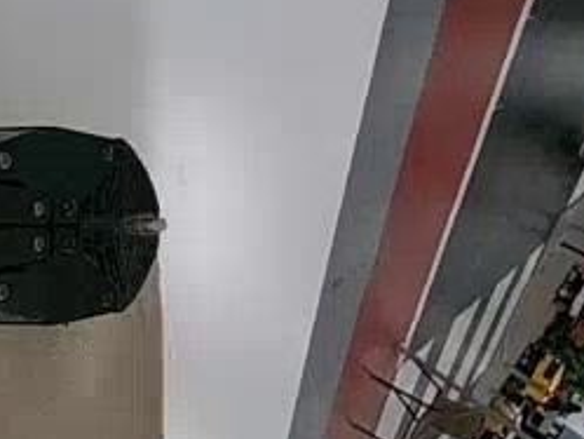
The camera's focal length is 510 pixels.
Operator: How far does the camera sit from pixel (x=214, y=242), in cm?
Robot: 45.5 cm
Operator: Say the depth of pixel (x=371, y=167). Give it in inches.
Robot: 88.7 in
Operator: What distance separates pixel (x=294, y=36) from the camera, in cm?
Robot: 40.8 cm
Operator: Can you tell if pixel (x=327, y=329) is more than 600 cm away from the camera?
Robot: no
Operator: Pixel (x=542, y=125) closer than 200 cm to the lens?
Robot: no
